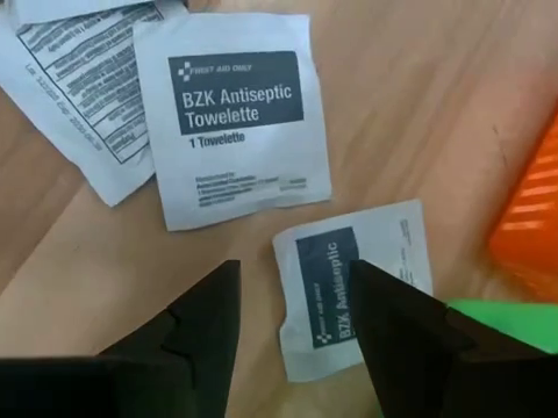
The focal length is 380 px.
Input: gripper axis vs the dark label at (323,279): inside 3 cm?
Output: Yep
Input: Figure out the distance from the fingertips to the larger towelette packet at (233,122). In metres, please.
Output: Approximately 0.048 m
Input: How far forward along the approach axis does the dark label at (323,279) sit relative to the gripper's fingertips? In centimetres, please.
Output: Approximately 0.9 cm
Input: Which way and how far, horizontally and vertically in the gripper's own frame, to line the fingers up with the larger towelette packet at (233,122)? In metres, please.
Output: 0.019 m to the left, then 0.041 m up
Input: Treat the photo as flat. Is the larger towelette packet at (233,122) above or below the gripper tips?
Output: Above
